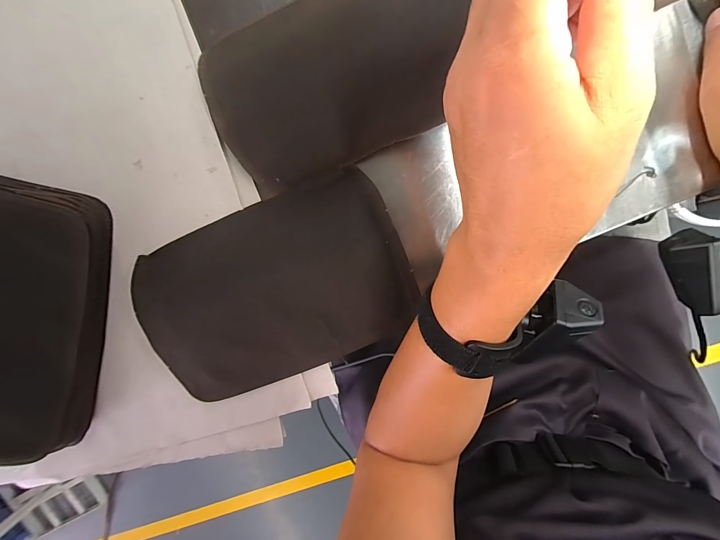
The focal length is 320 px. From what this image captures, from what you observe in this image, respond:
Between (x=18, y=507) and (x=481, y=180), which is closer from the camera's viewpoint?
(x=481, y=180)

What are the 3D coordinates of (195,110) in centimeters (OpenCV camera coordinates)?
(-13.7, -13.3, 26.8)

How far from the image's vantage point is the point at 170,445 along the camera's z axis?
0.313 metres

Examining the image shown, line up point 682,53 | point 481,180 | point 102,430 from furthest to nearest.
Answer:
1. point 102,430
2. point 682,53
3. point 481,180

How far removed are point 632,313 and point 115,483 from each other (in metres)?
1.620

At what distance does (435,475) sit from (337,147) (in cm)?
26.8

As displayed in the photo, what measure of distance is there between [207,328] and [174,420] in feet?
0.354

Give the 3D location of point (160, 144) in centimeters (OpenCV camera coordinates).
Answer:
(-17.3, -10.9, 28.0)

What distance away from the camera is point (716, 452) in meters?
0.372

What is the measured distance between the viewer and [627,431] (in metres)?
0.340

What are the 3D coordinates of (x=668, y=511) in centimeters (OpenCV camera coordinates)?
(23.9, 18.7, 25.3)

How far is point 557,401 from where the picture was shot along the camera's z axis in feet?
1.153

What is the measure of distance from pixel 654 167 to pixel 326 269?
27.5 centimetres

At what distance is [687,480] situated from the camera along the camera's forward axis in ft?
1.154

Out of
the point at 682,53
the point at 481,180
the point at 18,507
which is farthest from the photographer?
the point at 18,507

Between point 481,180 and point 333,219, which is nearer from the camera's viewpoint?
point 481,180

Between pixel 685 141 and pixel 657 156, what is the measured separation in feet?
0.075

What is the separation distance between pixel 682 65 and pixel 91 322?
52.1 cm

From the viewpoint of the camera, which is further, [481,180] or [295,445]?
[295,445]

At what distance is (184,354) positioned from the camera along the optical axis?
0.947 ft

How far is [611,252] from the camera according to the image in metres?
0.403

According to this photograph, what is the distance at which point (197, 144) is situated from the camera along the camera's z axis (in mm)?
273

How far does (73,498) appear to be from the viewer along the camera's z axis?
116.8cm
